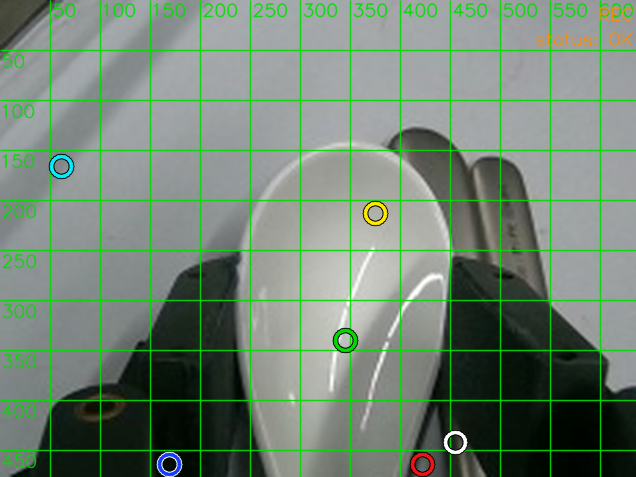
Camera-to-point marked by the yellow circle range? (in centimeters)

10.1 centimeters from the camera.

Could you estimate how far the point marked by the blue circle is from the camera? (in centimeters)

Roughly 6.8 centimeters.

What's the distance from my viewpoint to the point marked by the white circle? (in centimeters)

Around 9.4 centimeters.

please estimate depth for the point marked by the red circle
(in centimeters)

It's about 9.3 centimeters away.

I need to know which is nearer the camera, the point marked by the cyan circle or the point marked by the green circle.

That would be the point marked by the green circle.

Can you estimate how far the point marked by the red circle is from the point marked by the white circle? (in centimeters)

About 0.6 centimeters.

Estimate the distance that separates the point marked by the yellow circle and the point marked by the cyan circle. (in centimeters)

They're about 7.1 centimeters apart.

